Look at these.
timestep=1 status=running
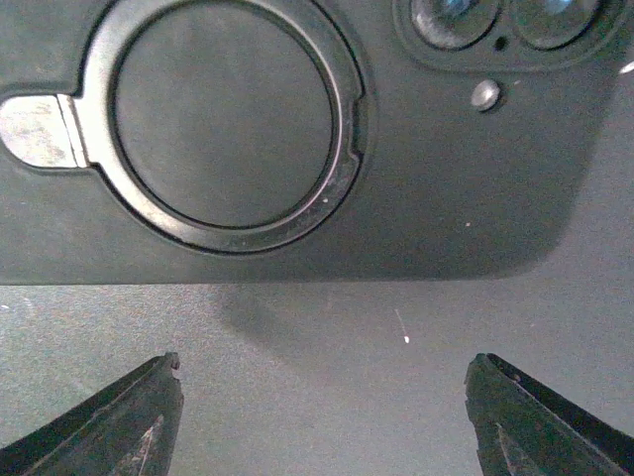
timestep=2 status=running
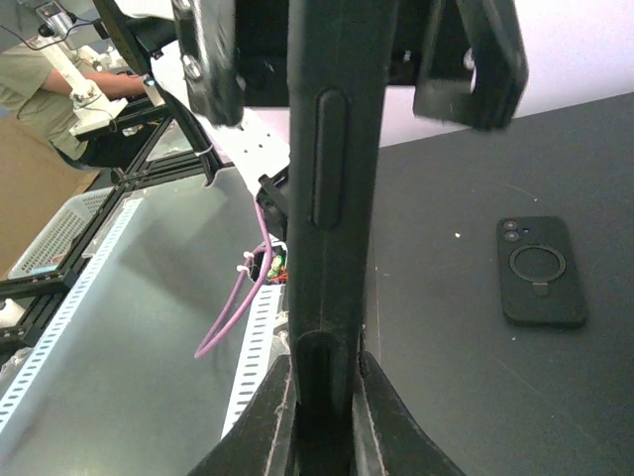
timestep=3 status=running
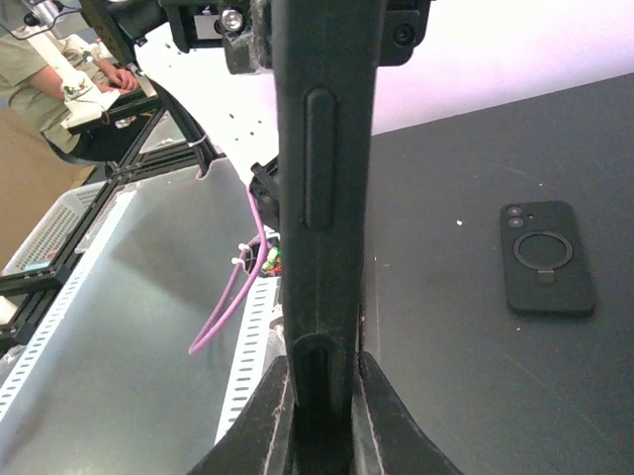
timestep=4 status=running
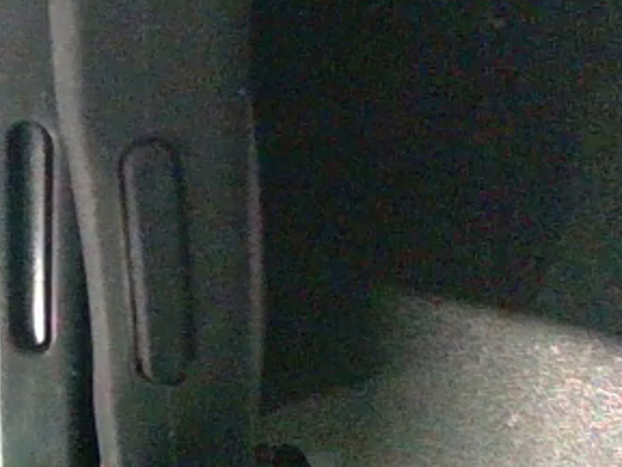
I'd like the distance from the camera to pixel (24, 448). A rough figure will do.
7cm
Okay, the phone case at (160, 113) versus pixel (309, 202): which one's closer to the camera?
the phone case at (160, 113)
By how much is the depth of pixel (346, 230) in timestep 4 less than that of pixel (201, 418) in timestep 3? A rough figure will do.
30cm
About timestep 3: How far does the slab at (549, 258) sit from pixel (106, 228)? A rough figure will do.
76cm
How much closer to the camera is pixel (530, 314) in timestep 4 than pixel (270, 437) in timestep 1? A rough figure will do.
3cm
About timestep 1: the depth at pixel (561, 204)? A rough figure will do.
10cm
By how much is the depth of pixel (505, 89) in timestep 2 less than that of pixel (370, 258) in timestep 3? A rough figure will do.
42cm
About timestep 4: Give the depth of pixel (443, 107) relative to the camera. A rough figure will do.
10cm
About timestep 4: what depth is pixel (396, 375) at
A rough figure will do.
12cm
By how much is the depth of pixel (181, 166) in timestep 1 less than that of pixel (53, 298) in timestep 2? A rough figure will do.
60cm
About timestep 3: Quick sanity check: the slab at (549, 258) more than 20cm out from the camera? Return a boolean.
true
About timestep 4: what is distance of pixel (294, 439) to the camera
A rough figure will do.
14cm
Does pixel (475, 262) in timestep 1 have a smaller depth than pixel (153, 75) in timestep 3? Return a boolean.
true
